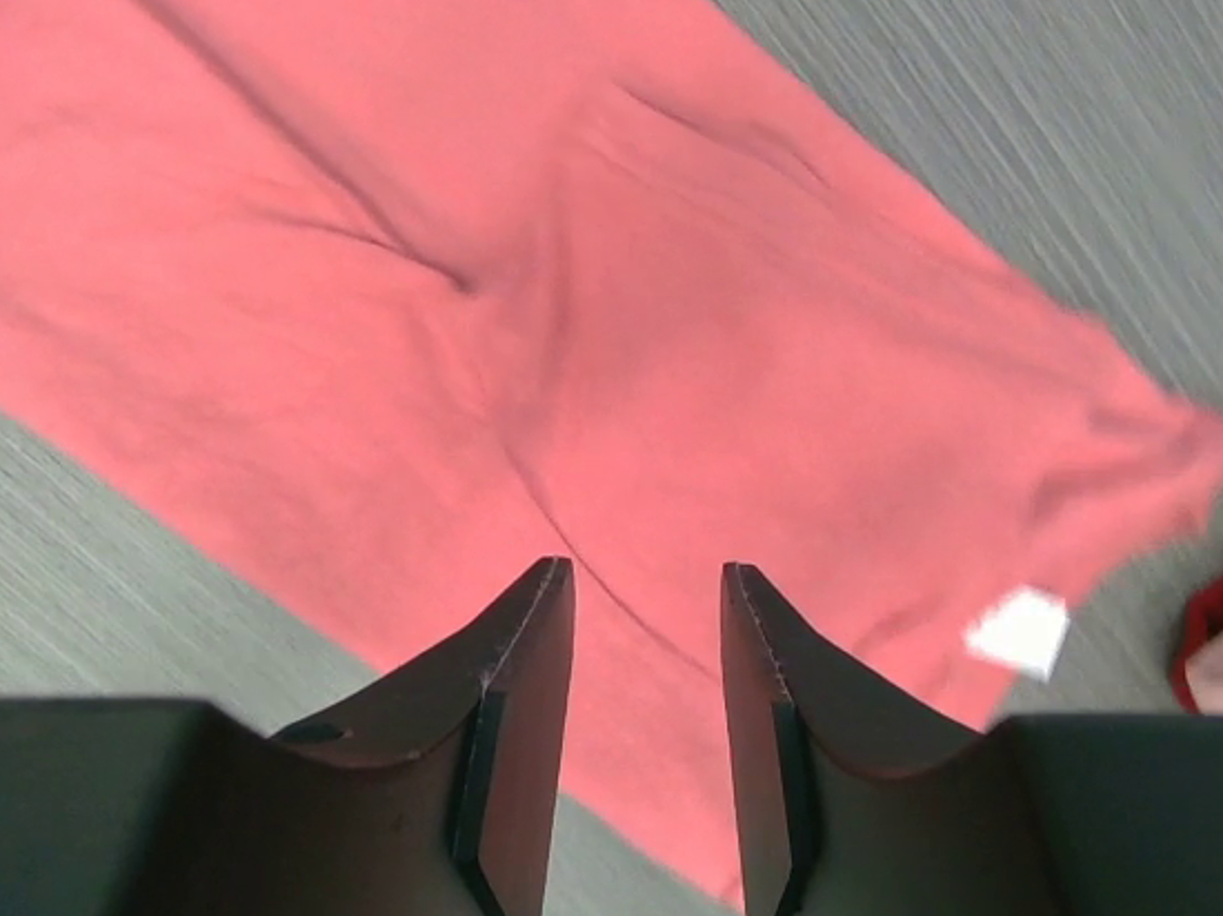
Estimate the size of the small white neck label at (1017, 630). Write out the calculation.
Physical size ≈ 3.1 cm
Opposite edges: (1004, 666), (1033, 589)
Size in pixels = √((1033 - 1004)² + (666 - 589)²) = 82 px
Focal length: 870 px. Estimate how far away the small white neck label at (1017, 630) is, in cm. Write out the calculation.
Distance from the camera = focal length · physical size / size in pixels = 870 · 3.1 / 82 = 32.9 cm
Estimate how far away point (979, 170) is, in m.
0.29
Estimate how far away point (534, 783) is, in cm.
10.2
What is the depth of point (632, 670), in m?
0.31
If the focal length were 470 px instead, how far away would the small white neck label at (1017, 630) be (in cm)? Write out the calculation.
Distance from the camera = focal length · physical size / size in pixels = 470 · 3.1 / 82 = 17.8 cm
